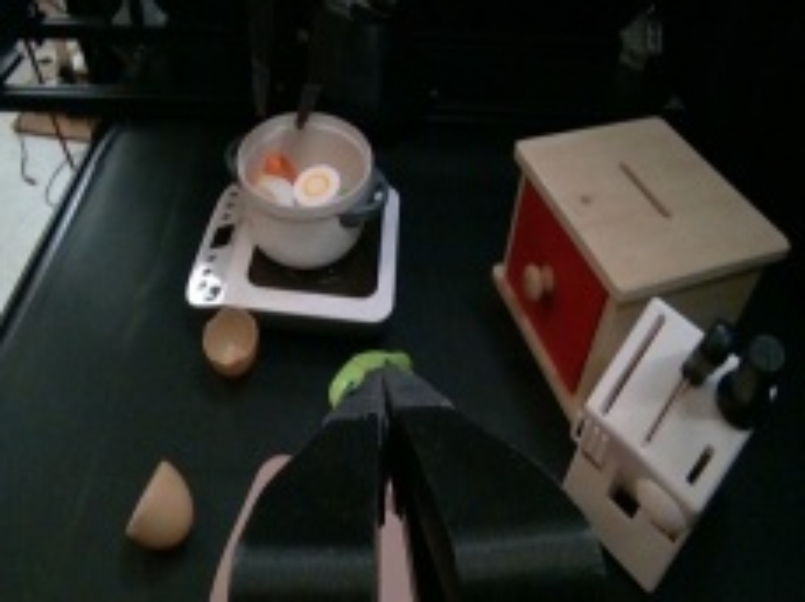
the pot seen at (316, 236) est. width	4.6 in
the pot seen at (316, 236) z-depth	18.0 in
